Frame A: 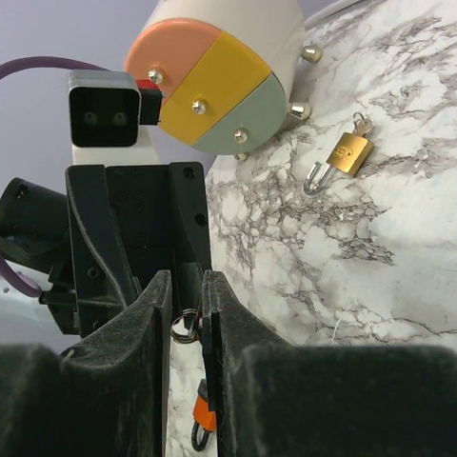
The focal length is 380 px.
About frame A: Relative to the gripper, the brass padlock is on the right.
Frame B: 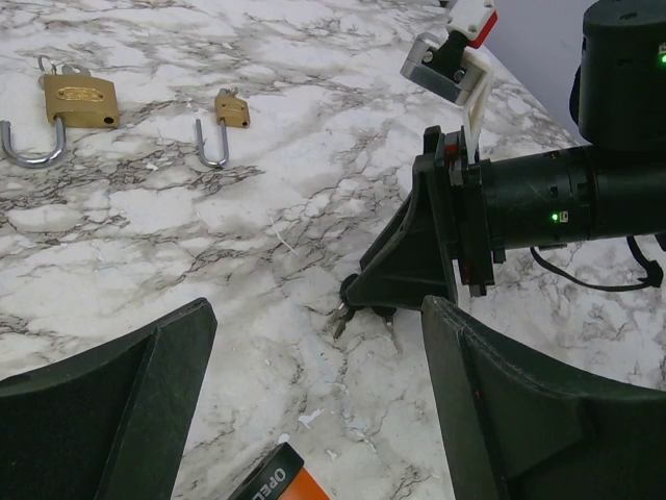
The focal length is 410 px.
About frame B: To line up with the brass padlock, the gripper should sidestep left.
